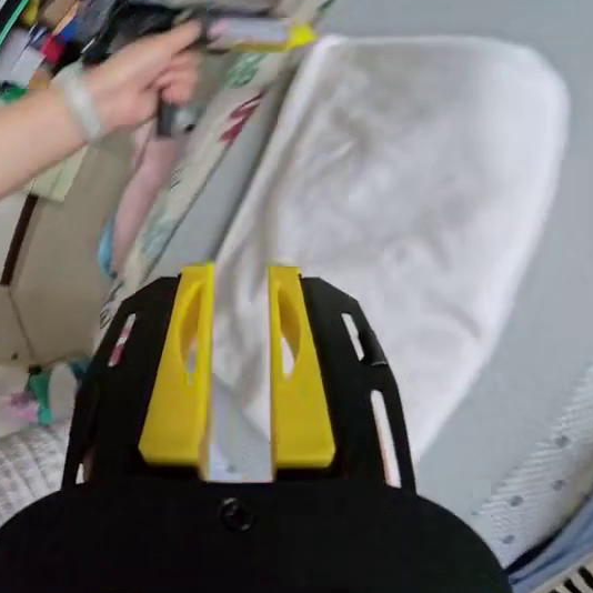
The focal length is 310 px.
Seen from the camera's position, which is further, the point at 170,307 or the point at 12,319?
the point at 12,319

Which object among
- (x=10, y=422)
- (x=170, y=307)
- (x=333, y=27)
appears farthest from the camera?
(x=10, y=422)

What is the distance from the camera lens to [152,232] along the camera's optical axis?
0.373m

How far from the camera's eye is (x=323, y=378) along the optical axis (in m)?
0.079

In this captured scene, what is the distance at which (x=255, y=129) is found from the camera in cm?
31.8

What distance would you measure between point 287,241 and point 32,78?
182.1cm

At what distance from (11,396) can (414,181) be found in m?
1.366

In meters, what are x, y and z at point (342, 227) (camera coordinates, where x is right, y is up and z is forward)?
(0.039, 0.056, 0.253)

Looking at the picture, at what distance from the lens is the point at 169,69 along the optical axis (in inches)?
8.33

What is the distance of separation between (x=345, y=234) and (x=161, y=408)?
0.701 ft

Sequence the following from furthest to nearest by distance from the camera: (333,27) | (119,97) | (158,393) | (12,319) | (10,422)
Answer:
1. (12,319)
2. (10,422)
3. (333,27)
4. (119,97)
5. (158,393)

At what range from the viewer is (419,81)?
0.227 meters

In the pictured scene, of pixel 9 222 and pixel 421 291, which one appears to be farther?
pixel 9 222

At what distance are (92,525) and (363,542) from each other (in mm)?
46

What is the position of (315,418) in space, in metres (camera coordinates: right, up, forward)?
(0.005, -0.028, 0.070)

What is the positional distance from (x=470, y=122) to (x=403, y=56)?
0.097 metres

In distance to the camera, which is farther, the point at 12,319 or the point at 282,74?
the point at 12,319

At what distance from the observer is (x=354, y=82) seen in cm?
25.5

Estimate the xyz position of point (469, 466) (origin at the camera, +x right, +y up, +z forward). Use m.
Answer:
(0.137, -0.130, 0.206)

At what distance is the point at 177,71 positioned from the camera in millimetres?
218

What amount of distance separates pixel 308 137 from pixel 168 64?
0.472 ft

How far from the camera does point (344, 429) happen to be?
0.223 feet

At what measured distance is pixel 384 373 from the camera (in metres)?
0.082
